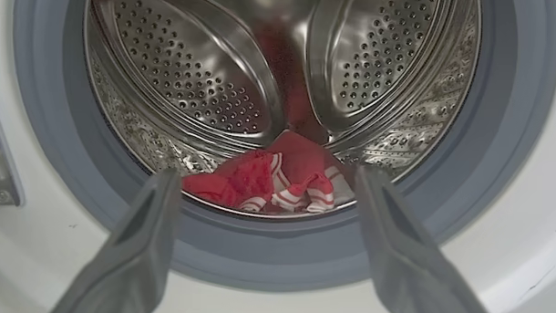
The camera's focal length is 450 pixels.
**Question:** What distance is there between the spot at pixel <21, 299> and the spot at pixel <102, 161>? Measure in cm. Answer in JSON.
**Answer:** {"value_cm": 13.0}

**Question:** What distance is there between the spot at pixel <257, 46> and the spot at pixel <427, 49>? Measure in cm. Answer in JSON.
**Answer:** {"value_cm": 25.7}

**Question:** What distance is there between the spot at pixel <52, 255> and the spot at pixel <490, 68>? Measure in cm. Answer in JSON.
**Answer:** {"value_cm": 36.0}

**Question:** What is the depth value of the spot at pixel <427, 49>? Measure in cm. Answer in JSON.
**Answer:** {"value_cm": 68.0}

